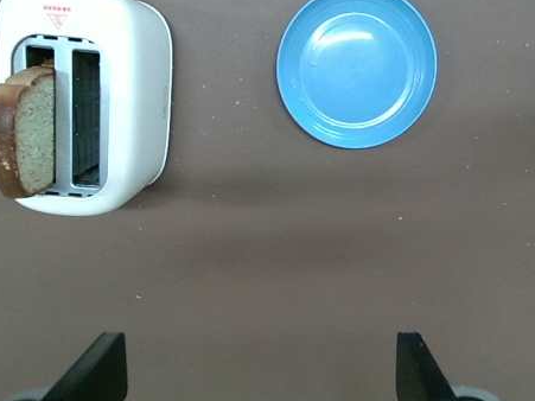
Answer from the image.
If the camera image were accidentally flipped horizontally once, which side of the gripper would the toaster be on, left or right?
(A) right
(B) left
A
Which side, right or left, should the arm veer to deliberately nudge the toaster?
(A) left
(B) right
A
